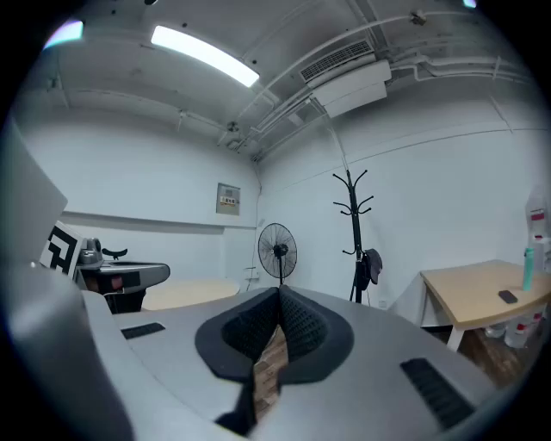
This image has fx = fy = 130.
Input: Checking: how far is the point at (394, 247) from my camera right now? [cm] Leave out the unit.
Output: 118.8
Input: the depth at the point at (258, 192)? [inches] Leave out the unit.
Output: 116.6
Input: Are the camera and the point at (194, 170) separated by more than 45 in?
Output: yes
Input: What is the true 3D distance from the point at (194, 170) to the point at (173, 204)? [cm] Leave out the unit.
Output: 70.0
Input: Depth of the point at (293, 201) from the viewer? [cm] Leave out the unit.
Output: 228.5
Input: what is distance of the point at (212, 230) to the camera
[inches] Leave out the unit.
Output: 88.8
